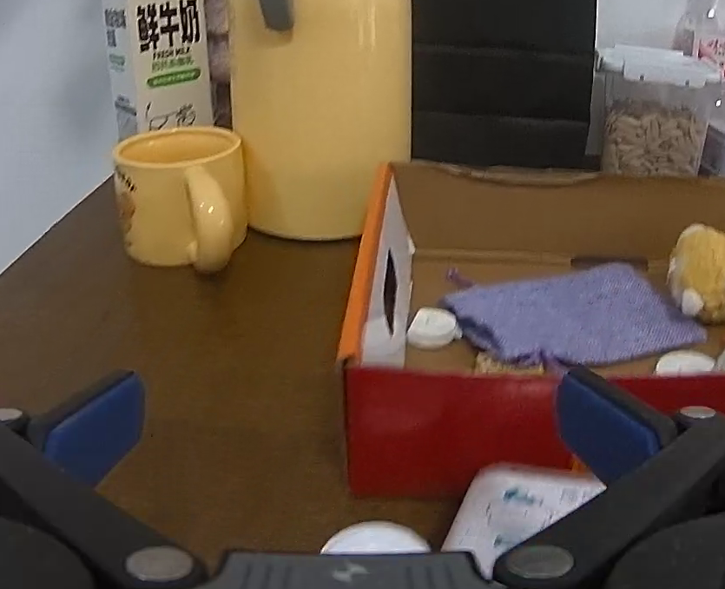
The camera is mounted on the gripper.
1. distance camera the purple cloth pouch at (x=572, y=321)
Roughly is fine.
364 millimetres.
2. Estimate the camera's range to the desk at (x=183, y=356). Roughly is fine.
354 millimetres.
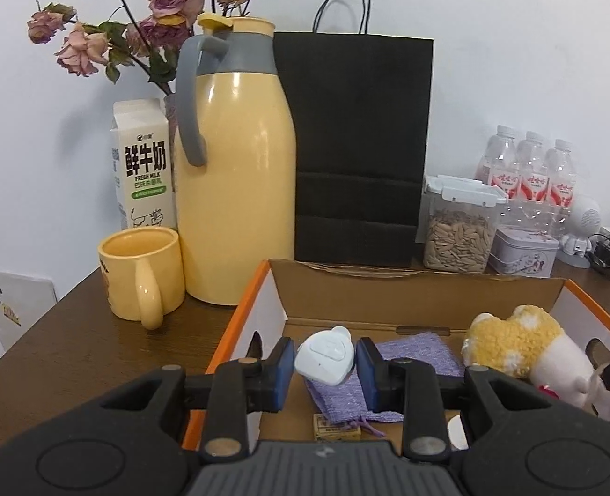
3. distance camera the small white rounded gadget at (x=327, y=361)
Roughly is fine.
137 millimetres.
4. Estimate the camera's range to the open cardboard box at (x=422, y=288). Roughly is fine.
325 millimetres.
